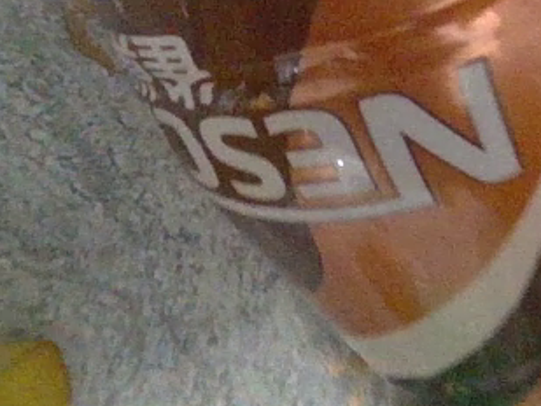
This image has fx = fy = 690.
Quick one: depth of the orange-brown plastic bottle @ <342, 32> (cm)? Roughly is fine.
5 cm.
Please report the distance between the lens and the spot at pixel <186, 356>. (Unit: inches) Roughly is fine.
5 in.
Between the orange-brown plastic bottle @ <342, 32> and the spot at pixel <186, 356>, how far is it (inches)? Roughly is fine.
3 in.
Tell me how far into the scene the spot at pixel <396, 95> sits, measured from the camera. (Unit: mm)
54 mm.
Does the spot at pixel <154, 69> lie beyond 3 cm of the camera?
Yes.
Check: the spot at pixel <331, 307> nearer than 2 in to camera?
No.
